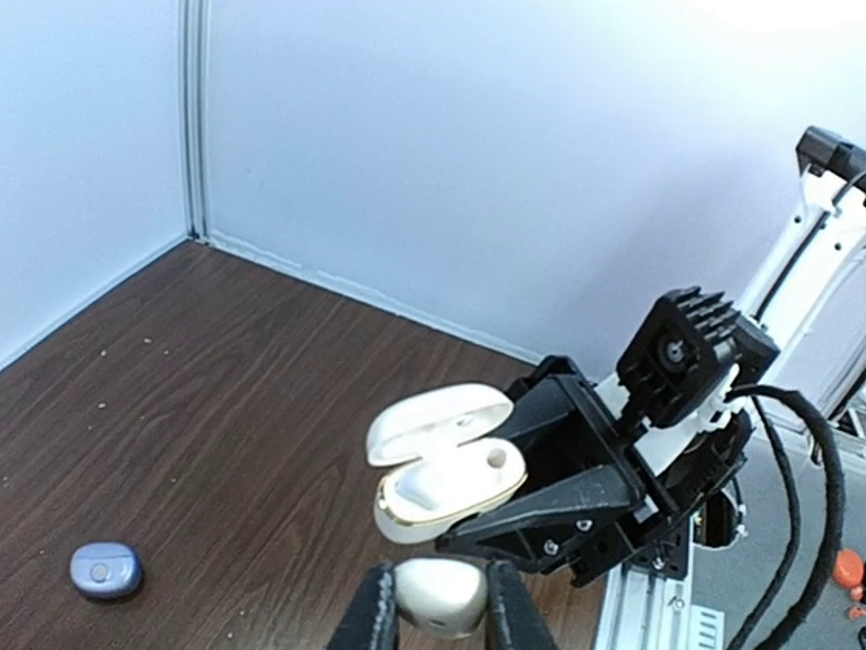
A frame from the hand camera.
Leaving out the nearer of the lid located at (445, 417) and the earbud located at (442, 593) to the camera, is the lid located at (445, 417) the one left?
yes
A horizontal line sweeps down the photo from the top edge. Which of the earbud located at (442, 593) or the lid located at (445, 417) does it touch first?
the lid
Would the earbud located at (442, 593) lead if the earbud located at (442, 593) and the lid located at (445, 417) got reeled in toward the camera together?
yes
